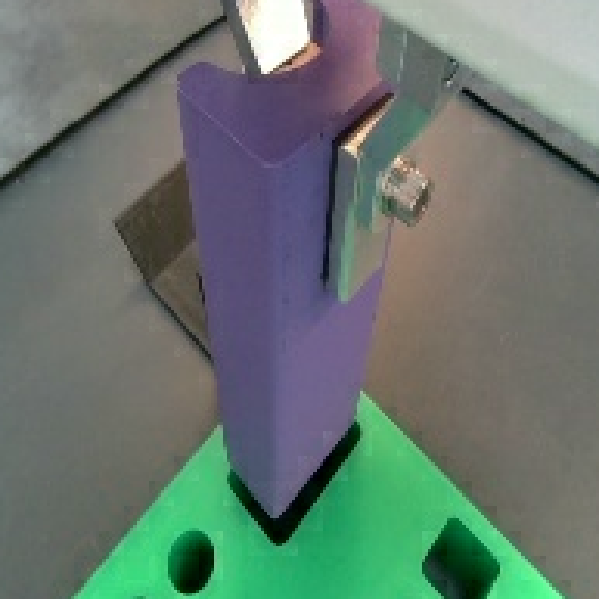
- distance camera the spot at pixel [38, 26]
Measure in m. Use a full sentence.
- The estimated depth of the spot at pixel [38, 26] from the camera is 0.41 m.
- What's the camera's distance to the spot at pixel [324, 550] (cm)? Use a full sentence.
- The spot at pixel [324, 550] appears at a camera distance of 22 cm.
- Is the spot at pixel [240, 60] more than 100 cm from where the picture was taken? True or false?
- false
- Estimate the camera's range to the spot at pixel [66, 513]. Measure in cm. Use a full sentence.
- The range from the camera to the spot at pixel [66, 513] is 28 cm.
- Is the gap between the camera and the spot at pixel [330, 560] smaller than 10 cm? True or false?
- false
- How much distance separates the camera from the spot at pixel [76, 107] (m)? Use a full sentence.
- From the viewpoint of this photo, the spot at pixel [76, 107] is 0.43 m away.
